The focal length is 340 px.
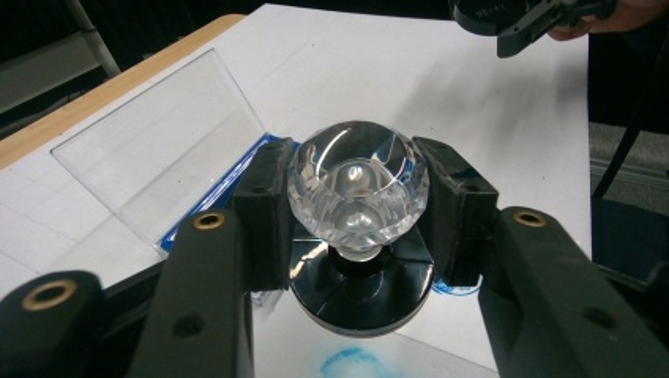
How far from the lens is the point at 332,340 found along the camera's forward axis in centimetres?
19.5

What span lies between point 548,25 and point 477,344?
0.214 m

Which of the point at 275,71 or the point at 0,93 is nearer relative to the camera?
the point at 275,71

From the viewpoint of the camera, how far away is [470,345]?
188 mm

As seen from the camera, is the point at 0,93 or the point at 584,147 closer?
the point at 584,147

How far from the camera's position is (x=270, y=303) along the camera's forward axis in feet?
0.703

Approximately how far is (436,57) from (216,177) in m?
0.307

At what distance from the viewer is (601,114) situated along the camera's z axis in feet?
3.604

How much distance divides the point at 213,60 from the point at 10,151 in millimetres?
286

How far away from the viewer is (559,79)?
0.370 m

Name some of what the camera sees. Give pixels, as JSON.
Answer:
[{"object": "faceted clear knob", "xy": [358, 177]}]

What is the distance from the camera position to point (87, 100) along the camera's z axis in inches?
17.51

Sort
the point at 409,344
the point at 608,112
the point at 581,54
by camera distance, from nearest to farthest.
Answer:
the point at 409,344
the point at 581,54
the point at 608,112

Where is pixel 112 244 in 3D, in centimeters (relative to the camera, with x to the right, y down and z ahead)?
(-16.7, 4.2, 25.6)

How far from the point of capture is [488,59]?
0.413 m

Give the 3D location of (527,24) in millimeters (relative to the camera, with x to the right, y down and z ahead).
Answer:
(129, -111, 227)

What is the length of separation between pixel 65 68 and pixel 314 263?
6.075ft

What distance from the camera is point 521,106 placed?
1.119 ft
